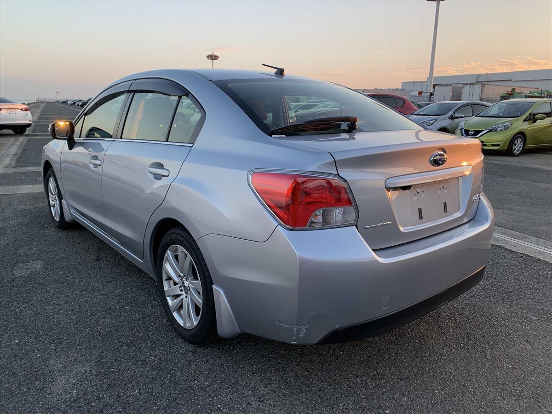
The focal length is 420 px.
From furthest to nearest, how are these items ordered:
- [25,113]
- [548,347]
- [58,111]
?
[58,111] → [25,113] → [548,347]

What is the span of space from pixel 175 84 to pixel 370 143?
141 cm

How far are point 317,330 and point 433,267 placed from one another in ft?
2.23

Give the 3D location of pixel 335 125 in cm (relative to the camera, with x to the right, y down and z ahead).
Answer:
(34, -46, 238)

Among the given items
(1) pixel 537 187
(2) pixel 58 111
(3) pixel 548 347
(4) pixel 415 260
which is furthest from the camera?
(2) pixel 58 111

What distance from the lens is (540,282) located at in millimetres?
3393

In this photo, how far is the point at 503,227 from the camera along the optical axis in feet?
15.9

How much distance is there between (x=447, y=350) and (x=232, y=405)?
1.30 metres

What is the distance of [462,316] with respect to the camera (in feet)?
9.48

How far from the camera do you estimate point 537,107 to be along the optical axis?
11812 millimetres

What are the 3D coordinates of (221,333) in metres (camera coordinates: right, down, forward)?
(-0.29, 0.66, 2.22)

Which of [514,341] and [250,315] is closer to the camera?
[250,315]

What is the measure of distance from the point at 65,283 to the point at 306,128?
7.87ft

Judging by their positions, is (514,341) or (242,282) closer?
(242,282)

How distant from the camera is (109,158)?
10.4 ft

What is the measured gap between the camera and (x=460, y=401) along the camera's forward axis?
2070mm

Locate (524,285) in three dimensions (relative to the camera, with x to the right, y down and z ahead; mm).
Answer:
(1966, 621, 3344)

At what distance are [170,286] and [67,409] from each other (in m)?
0.85

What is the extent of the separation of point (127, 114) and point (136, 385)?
1.99 metres

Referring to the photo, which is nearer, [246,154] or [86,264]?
[246,154]

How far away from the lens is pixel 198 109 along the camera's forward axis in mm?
2551

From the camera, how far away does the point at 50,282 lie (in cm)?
341

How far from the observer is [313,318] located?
187 cm
